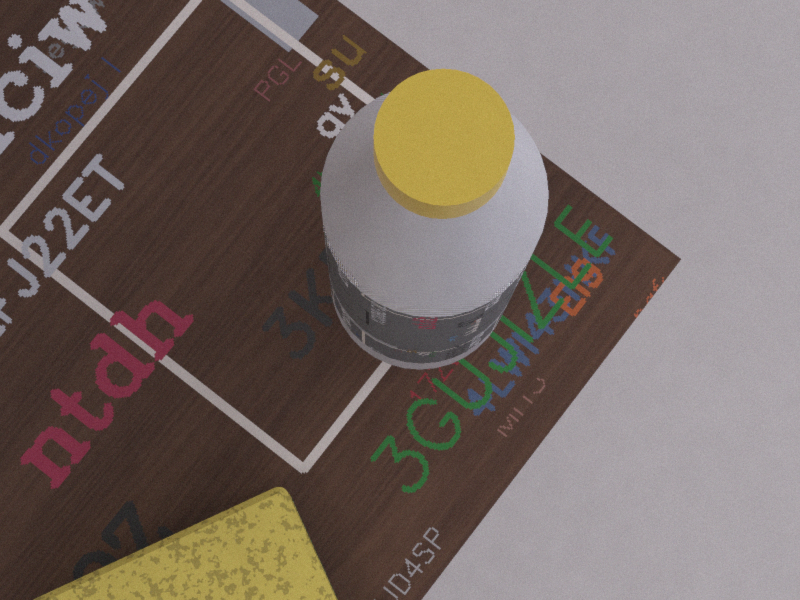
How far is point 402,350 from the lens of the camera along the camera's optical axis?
18.93 inches

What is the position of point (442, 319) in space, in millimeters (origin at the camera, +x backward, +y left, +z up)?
(-421, -11, -5)

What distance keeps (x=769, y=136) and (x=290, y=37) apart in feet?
3.174

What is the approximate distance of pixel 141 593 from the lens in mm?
477

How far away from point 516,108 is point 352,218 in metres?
1.060

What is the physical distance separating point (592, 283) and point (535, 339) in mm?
25

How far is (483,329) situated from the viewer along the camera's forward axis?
0.474 m

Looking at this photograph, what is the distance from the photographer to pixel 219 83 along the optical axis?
1.746 ft

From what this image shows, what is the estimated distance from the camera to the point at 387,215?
1.238 ft

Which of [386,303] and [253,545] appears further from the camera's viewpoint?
[253,545]

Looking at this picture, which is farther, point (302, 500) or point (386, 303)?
point (302, 500)

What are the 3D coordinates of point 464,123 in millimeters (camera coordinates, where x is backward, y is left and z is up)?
(-355, -14, 37)

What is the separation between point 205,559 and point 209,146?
13.3cm

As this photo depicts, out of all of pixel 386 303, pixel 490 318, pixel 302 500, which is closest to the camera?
pixel 386 303

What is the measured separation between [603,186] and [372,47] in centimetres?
90.8

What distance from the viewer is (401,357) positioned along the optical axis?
1.625 ft

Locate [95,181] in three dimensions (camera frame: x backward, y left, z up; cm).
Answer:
(-52.6, 9.6, 3.7)

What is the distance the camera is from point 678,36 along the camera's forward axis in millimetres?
1448

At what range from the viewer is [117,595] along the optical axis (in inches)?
18.78

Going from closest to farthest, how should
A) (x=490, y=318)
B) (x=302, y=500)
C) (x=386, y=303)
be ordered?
1. (x=386, y=303)
2. (x=490, y=318)
3. (x=302, y=500)

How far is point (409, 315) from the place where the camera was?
1.371 feet

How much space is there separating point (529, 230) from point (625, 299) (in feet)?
0.436

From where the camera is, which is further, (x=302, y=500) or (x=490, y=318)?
(x=302, y=500)
